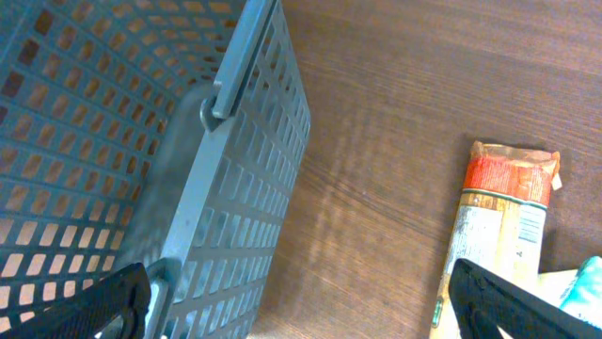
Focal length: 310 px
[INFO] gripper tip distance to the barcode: 34 cm
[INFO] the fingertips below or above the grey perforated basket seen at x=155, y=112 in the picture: below
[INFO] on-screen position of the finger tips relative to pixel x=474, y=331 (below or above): above
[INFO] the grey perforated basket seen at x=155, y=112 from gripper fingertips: 44 cm
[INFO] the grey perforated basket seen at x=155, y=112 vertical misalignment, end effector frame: 5 cm down
